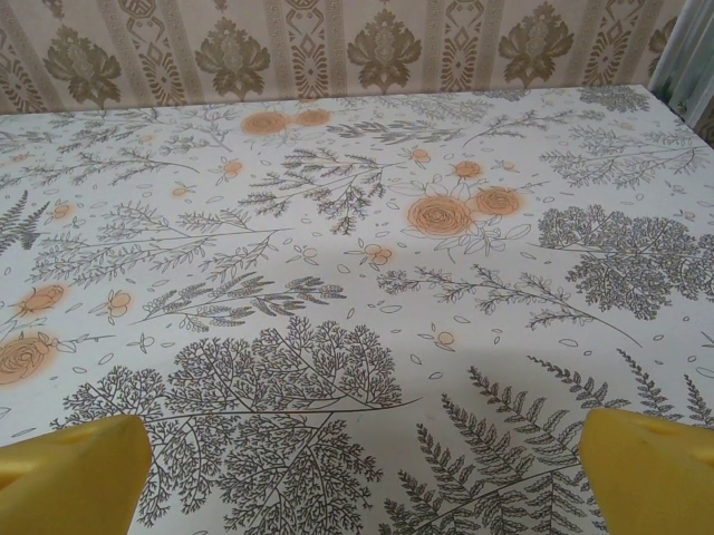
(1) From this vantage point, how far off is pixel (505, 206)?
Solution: It's roughly 282 mm from the lens.
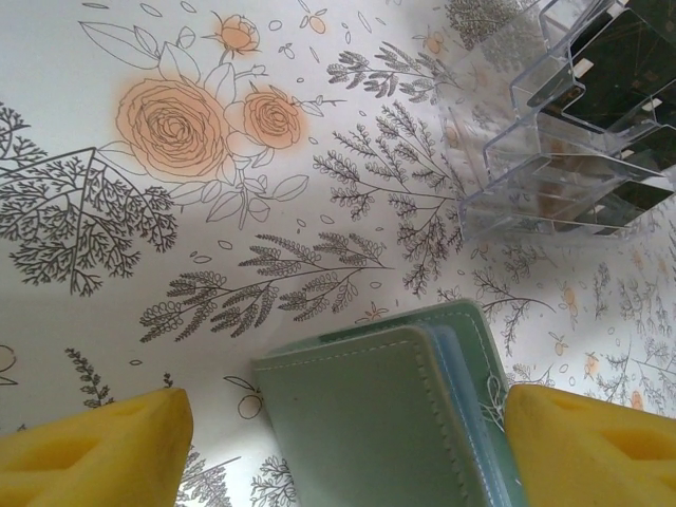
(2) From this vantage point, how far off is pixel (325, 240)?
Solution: It's roughly 177 mm from the lens.
